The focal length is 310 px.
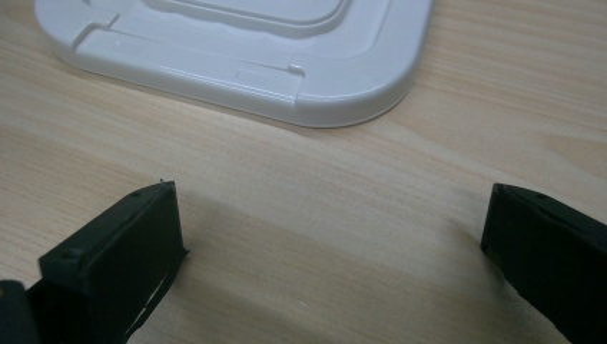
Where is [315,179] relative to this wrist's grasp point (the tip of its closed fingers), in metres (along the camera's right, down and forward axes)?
(-0.004, -0.004, -0.005)

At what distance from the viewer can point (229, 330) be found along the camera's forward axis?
0.284 ft

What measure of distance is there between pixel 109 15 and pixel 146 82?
0.04 meters

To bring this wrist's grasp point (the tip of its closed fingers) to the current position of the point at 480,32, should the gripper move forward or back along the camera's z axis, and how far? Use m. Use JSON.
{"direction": "forward", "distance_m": 0.028}

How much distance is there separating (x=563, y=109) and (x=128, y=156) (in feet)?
0.55

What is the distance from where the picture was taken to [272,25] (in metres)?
0.13

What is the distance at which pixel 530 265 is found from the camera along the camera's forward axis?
0.07 metres

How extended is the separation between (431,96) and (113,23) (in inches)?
5.28

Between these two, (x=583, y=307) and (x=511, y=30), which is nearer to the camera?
(x=583, y=307)

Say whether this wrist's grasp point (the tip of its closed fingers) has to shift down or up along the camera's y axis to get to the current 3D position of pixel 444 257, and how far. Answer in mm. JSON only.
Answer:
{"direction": "down", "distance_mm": 20}

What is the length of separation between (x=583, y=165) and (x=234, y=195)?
0.404 feet

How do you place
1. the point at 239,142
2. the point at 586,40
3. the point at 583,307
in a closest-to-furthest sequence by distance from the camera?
the point at 583,307 < the point at 239,142 < the point at 586,40

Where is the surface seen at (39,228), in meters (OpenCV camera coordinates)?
(-0.086, 0.019, 0.101)

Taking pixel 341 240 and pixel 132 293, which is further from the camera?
pixel 341 240

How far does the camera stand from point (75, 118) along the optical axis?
0.12 m

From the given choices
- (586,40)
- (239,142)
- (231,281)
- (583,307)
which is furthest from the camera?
(586,40)

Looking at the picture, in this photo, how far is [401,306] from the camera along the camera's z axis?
0.09 meters

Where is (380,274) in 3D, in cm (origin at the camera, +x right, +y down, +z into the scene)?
(2.3, 3.1, 9.3)

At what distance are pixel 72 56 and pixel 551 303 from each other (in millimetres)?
176

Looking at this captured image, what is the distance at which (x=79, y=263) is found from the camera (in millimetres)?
50

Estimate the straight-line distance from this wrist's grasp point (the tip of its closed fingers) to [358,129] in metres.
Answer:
0.03

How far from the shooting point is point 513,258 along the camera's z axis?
7.5cm

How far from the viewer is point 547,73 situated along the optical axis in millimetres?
129

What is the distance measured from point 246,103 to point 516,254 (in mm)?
95

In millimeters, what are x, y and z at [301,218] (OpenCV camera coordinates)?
(-1, 15, 101)

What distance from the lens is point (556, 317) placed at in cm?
6.6
